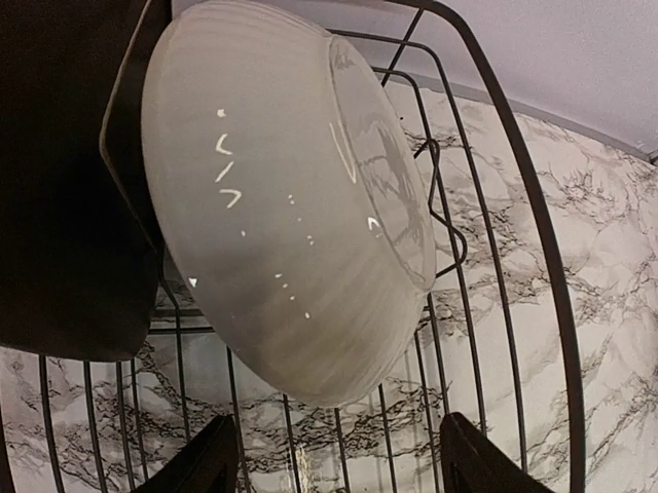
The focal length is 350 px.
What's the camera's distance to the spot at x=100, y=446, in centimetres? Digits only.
16.7
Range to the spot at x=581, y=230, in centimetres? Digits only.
32.5
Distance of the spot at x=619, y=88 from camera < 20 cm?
No.
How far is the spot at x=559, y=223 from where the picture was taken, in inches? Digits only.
12.4
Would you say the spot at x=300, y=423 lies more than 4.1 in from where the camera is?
Yes.
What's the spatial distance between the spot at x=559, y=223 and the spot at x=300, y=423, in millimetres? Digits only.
317
